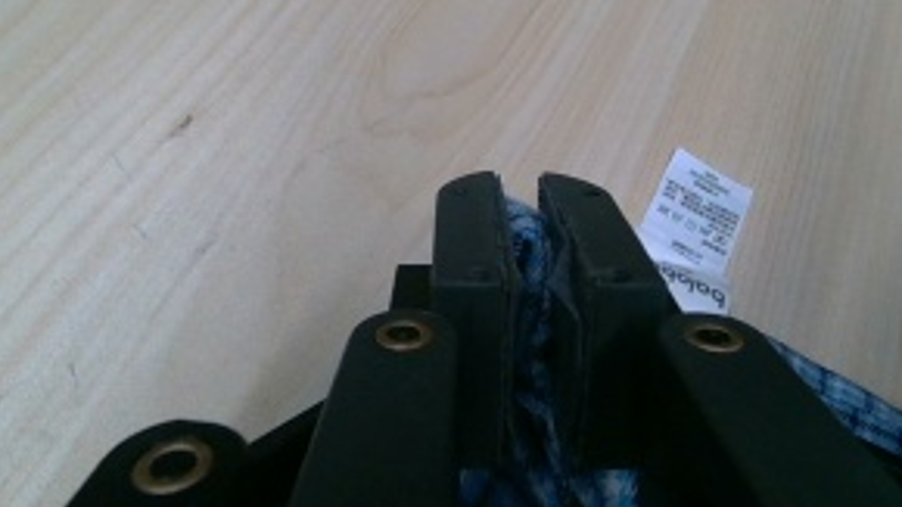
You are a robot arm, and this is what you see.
A grasp on the white label near [701, 203] requires a jaw opening of about 2.3 centimetres.
